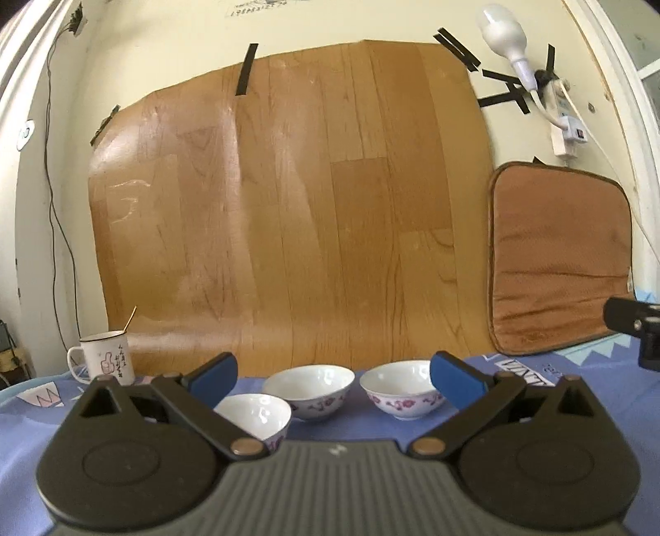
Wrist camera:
The depth of point <94, 218> is 47.7 centimeters.
Looking at point <403, 411> and point <128, 104>, the camera sits closer to point <403, 411>.
Of point <513, 88> and point <240, 412>, the one nearer the lens is point <240, 412>.
Point <234, 296> appears at a camera distance of 49.6 centimeters.
Point <461, 79> sits 42.9 centimeters from the camera.
